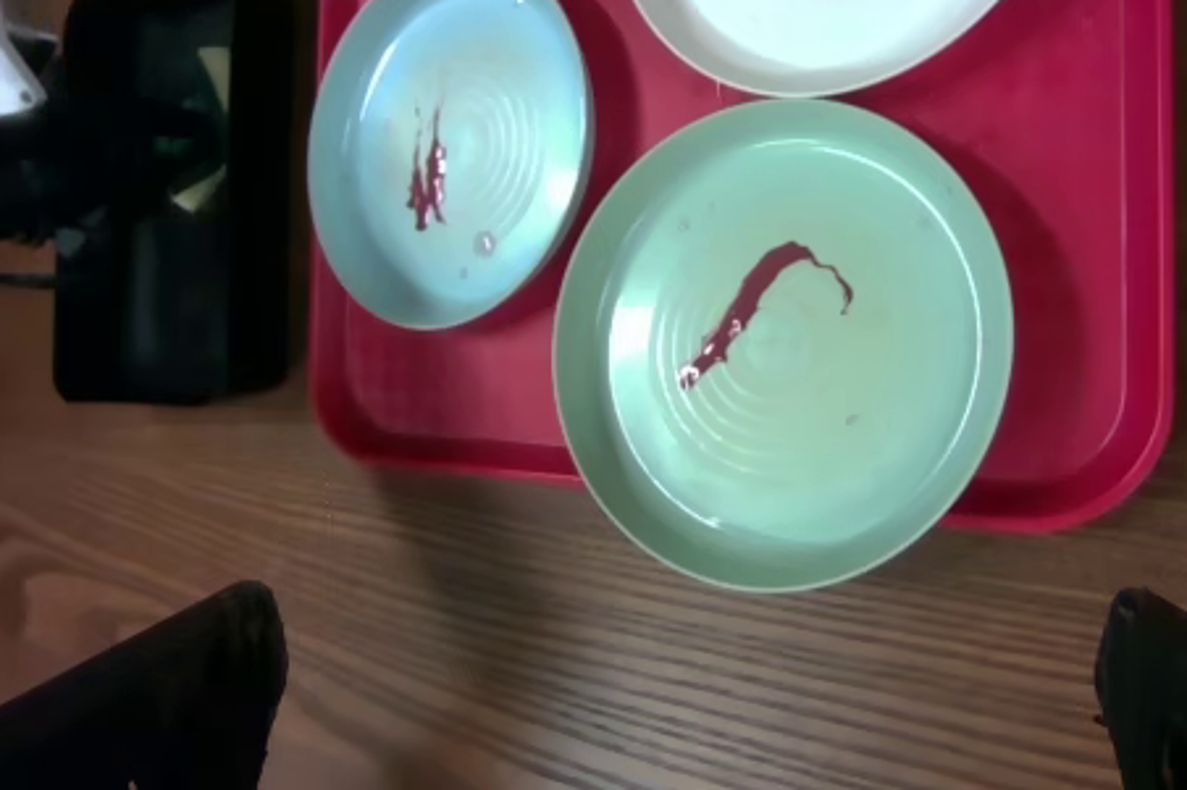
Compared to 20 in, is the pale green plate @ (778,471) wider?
no
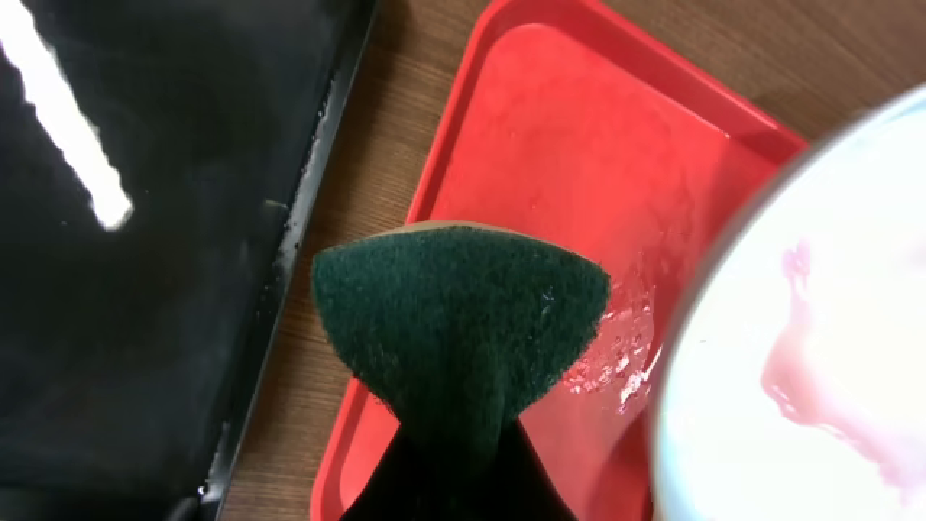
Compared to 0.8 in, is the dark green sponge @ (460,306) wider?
yes
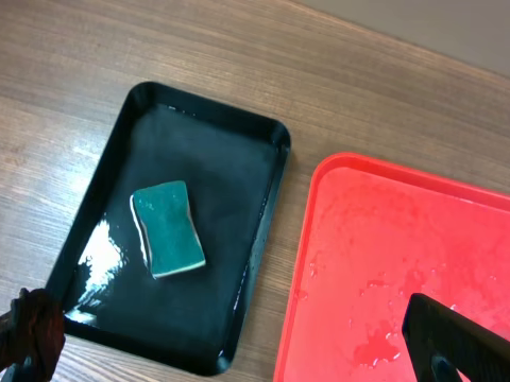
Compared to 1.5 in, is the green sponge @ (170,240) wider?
yes
